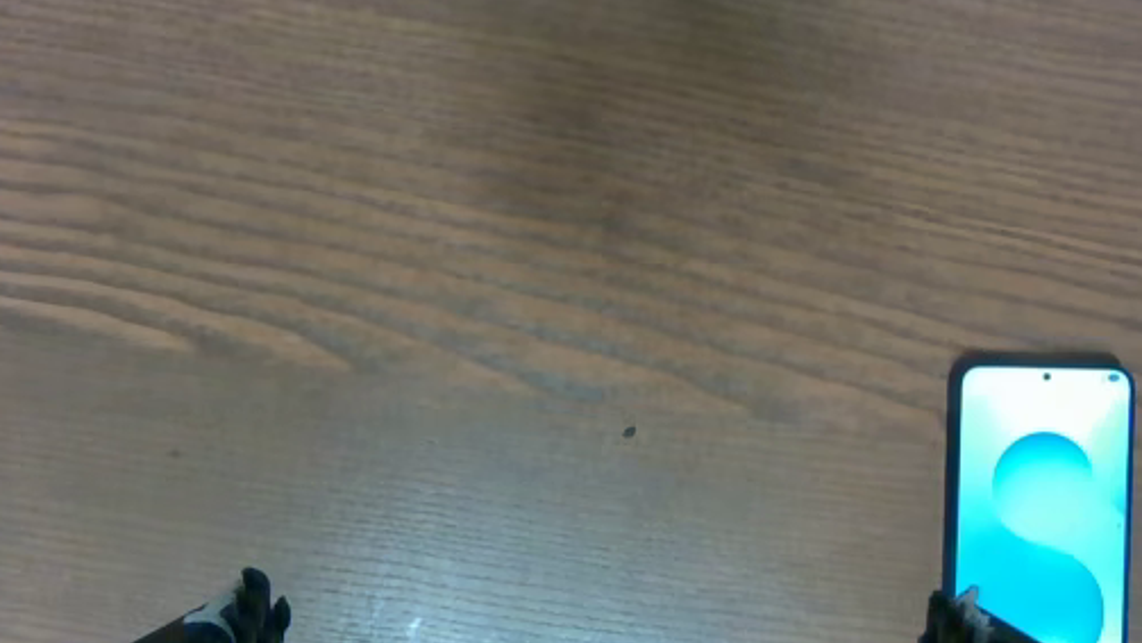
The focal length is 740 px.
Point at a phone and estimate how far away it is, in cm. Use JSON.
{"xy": [1043, 405], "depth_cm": 29.9}
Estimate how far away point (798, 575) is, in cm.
30.2
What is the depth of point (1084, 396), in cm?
30.0
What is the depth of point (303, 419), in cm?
29.0
